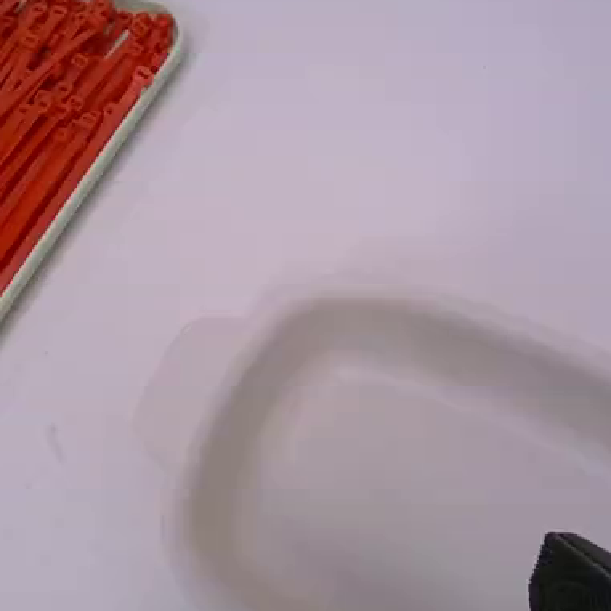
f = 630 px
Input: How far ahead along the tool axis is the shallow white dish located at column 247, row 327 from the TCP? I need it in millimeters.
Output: around 152 mm
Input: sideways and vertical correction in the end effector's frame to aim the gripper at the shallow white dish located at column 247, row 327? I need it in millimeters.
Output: 4 mm to the right, then 29 mm down
